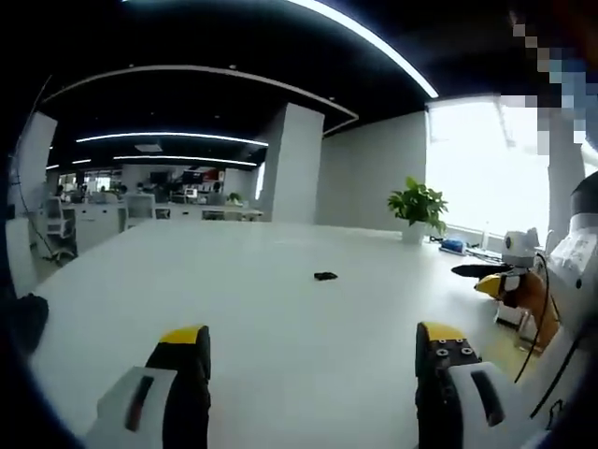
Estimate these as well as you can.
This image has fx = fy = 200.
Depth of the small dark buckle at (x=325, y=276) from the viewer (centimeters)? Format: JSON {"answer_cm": 36.1}
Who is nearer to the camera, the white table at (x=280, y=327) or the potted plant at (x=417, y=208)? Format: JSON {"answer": "white table"}
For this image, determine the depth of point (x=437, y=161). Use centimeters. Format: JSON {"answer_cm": 204.4}
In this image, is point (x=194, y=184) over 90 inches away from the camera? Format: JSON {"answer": true}
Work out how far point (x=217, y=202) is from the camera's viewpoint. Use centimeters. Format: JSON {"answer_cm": 429.1}
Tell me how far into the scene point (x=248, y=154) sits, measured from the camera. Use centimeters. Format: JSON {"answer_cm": 530.5}
